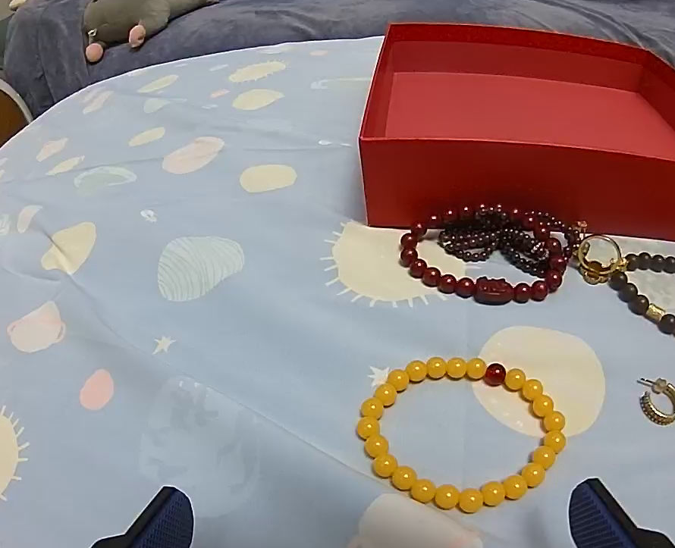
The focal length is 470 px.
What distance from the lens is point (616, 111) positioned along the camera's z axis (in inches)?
12.51

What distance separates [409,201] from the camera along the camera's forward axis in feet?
0.699

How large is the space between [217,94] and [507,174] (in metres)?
0.323

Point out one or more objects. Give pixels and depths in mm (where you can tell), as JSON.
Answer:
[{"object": "orange bead bracelet", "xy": [460, 430]}, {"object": "small hoop earring", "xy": [661, 404]}, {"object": "dark red bead bracelet", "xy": [487, 260]}, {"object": "empty red box", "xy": [566, 108], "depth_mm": 320}]

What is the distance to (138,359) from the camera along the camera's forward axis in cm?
18.3

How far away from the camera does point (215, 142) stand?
0.327 meters

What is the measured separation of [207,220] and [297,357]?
113 millimetres

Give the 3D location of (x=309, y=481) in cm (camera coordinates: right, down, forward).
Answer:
(-1.0, 6.4, 13.4)

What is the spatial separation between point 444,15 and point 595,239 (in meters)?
0.820

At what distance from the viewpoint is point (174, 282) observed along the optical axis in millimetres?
216

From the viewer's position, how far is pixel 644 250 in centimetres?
19.6

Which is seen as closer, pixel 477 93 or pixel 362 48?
pixel 477 93

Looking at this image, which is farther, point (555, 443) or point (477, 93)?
point (477, 93)

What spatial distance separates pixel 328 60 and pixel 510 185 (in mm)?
330

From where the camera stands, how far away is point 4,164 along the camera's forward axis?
1.410ft

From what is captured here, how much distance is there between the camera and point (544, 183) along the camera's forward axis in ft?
0.634

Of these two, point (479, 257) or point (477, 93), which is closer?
point (479, 257)

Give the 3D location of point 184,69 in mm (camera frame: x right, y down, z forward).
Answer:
(-193, -262, 527)
